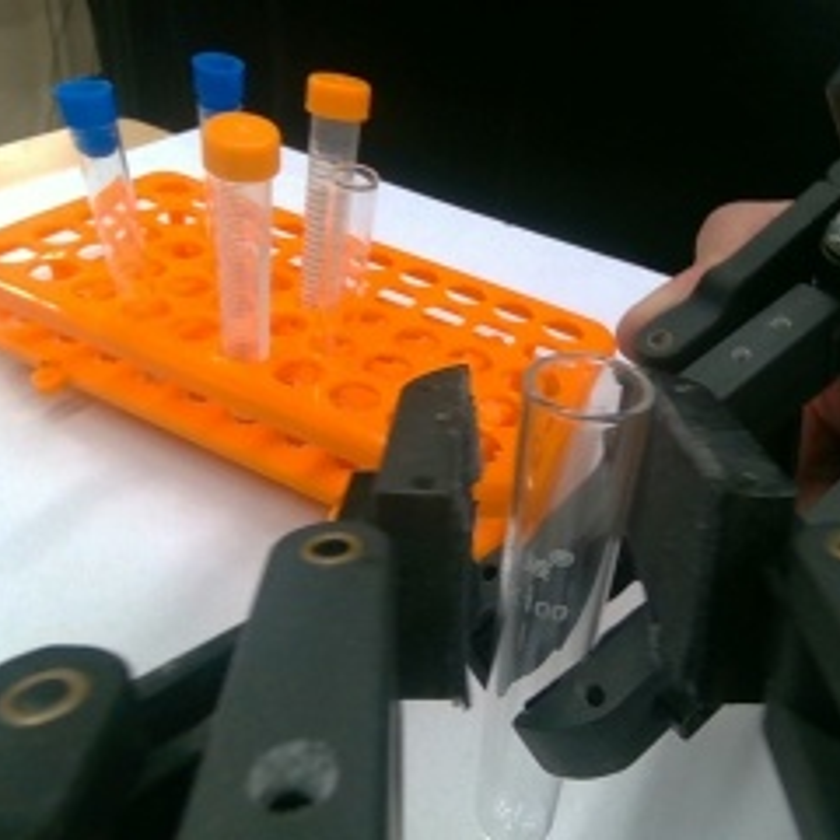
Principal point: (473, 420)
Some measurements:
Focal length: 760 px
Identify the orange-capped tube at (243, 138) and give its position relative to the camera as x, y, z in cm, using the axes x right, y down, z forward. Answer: [-6.2, -7.7, 20.7]
